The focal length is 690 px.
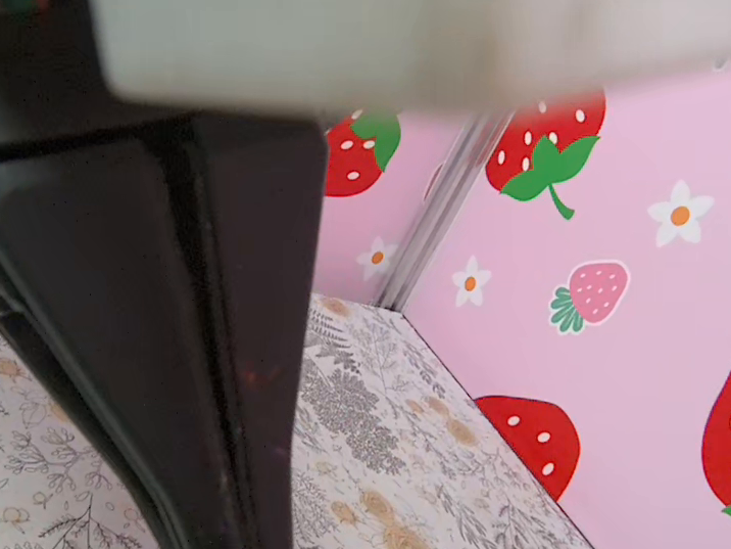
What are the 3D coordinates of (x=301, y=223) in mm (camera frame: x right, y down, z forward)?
(-9, -6, 97)

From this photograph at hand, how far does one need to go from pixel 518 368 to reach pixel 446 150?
28.9 centimetres

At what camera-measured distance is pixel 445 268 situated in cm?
94.3

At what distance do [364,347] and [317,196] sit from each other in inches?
27.40

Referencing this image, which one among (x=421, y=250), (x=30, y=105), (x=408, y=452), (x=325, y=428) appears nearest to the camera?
(x=30, y=105)

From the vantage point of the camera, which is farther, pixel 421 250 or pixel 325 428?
pixel 421 250

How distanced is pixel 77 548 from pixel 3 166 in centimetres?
35.8

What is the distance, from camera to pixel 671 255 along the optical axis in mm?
713

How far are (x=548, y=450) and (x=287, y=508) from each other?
2.347ft

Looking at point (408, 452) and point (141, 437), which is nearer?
point (141, 437)

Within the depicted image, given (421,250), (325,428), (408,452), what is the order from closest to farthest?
(325,428) → (408,452) → (421,250)

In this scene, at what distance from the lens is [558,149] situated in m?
0.843

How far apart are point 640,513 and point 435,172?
0.468m

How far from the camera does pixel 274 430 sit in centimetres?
9.7

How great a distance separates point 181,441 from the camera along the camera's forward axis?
89mm

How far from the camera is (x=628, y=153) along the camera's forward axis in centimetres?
77.4

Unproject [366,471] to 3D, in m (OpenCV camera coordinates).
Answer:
(-0.002, 0.159, 0.583)

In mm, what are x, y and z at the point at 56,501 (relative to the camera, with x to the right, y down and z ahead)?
(-184, 126, 392)

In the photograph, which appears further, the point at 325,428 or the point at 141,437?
the point at 325,428

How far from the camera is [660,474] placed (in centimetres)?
67.2

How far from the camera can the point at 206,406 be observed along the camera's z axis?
0.298ft

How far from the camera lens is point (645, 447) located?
68.8cm

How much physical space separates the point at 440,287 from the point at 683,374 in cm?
34.3
